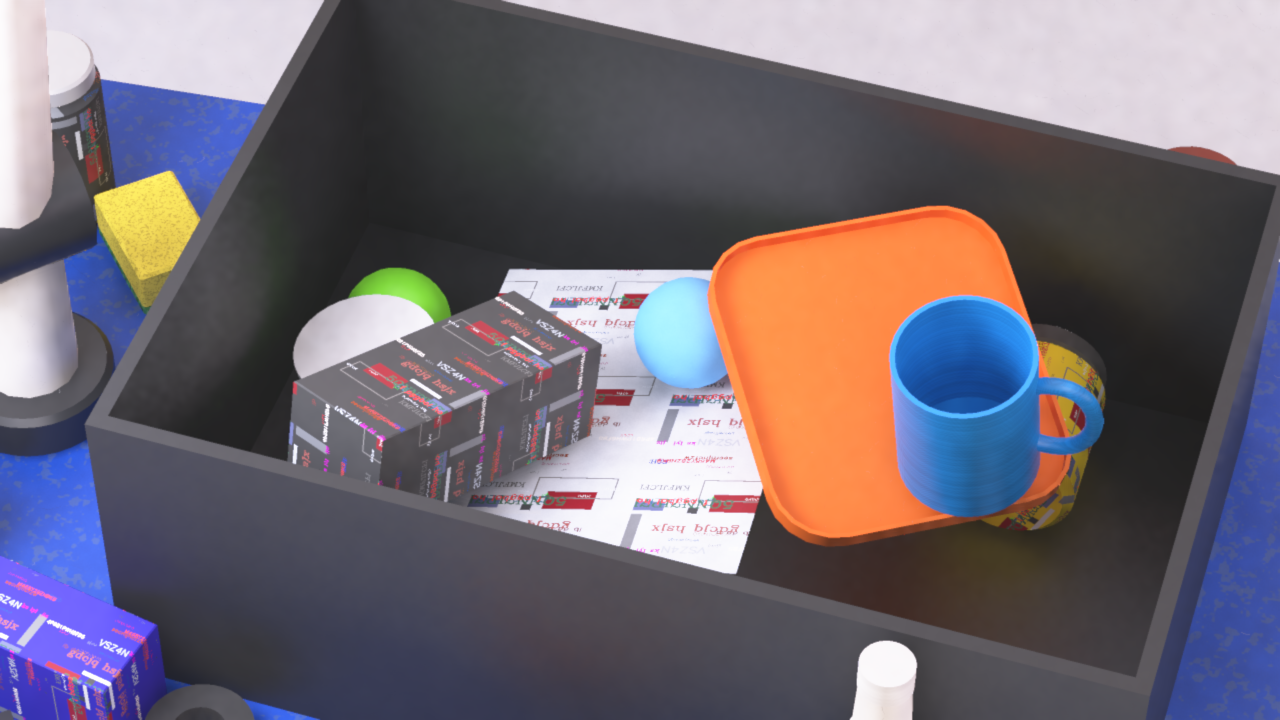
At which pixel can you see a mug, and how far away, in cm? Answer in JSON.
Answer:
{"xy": [968, 377], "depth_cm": 210.3}

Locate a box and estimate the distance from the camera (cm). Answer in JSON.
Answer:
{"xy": [451, 401], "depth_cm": 205.2}

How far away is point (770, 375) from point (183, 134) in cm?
54.3

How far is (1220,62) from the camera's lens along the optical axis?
11.707 ft

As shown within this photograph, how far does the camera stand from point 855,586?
2204 mm

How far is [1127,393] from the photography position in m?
2.30

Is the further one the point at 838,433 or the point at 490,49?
the point at 490,49

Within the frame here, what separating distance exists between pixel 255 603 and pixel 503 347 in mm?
206

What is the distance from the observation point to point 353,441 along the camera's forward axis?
2030mm

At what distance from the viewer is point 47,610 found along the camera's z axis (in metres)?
2.10

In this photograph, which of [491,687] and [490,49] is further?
[490,49]

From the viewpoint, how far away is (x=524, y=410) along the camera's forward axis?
6.880ft

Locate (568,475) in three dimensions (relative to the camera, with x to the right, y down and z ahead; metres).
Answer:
(-0.042, 0.068, 2.130)

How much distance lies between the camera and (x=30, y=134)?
81.78 inches

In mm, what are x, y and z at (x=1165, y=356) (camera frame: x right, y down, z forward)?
(329, -2, 2264)

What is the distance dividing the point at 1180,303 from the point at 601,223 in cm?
37.8

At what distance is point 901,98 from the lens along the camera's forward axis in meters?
2.18

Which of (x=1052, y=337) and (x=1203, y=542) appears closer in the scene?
(x=1203, y=542)
